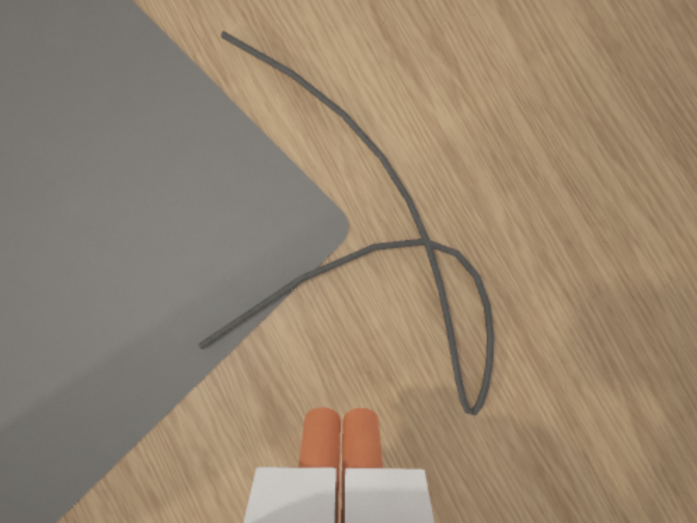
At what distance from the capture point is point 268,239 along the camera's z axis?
21.5cm

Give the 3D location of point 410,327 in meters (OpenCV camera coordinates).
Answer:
(0.033, 0.036, 0.213)

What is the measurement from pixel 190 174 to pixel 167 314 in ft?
0.255

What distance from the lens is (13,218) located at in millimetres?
215

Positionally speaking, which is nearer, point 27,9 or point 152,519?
point 152,519

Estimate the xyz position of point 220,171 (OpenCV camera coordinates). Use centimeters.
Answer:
(-7.1, -5.0, 21.8)

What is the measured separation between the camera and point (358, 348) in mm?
212

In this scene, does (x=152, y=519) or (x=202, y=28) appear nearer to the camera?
(x=152, y=519)

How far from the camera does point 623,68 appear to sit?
0.741ft

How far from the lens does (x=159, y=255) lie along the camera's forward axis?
0.701ft

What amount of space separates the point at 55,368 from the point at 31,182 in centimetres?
10.2

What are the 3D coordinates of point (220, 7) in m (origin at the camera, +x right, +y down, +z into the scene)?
(-0.074, -0.146, 0.227)

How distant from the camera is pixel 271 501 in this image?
104 millimetres

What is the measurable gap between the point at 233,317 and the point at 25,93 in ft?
0.564

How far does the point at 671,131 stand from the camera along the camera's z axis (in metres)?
0.223

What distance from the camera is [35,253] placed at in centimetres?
21.3

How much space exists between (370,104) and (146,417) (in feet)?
0.686

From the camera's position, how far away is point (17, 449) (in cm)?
20.5

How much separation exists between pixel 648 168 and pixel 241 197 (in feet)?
0.754

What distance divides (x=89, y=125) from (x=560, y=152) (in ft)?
0.869
